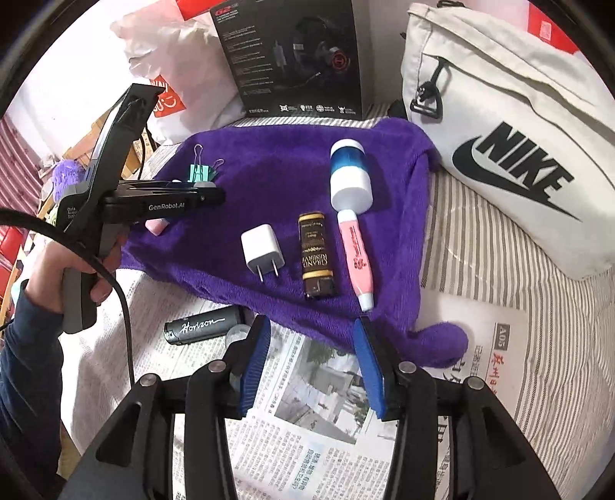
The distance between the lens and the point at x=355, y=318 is 0.161 meters.
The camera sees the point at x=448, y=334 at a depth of 0.122 meters.
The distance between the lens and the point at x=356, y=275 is 0.168 meters.
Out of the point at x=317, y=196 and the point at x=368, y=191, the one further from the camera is the point at x=317, y=196.
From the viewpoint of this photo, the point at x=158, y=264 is 0.186 meters away.
